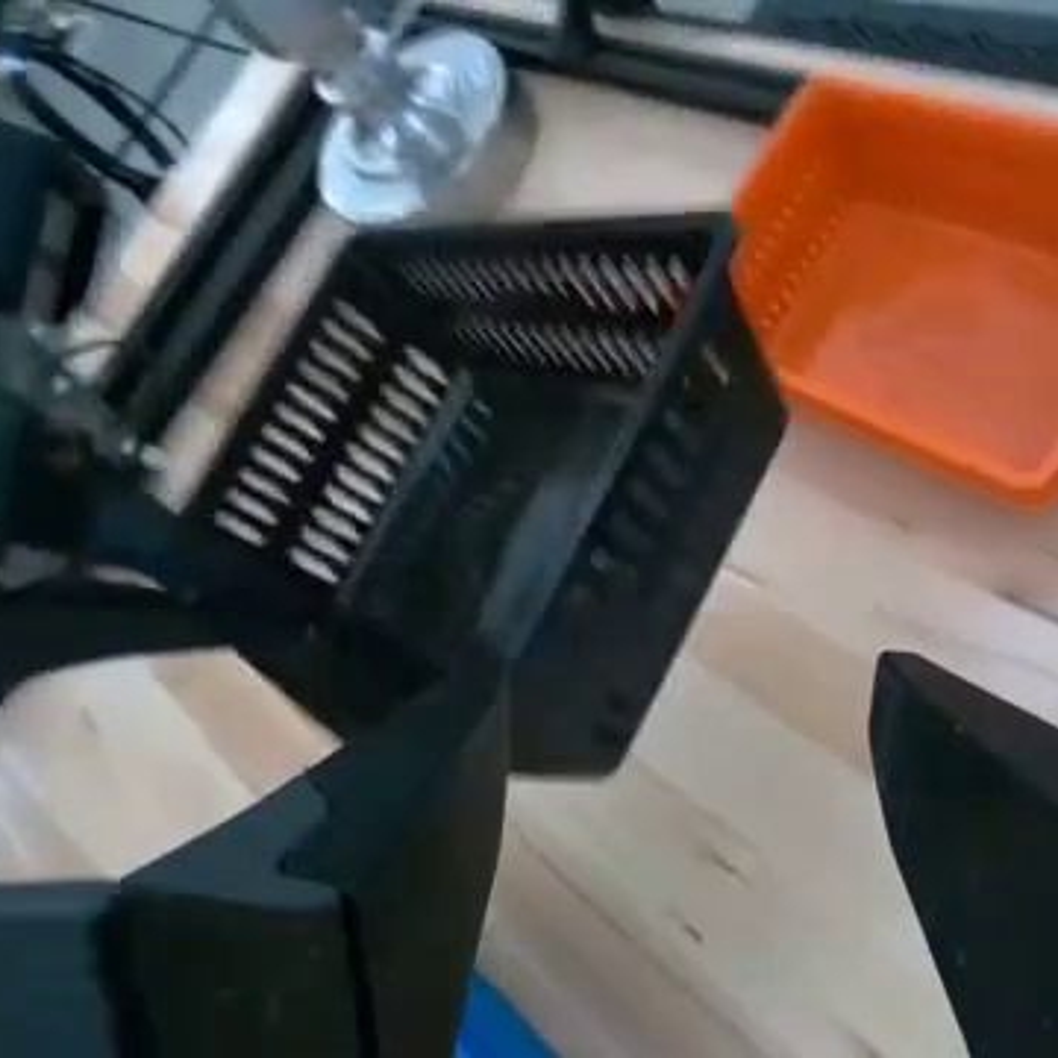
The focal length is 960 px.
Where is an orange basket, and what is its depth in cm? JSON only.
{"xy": [988, 271], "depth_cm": 36.3}
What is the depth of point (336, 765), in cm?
7.7
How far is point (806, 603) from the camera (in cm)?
36.1
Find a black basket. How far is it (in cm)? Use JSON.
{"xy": [504, 471], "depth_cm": 27.5}
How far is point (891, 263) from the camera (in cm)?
38.5
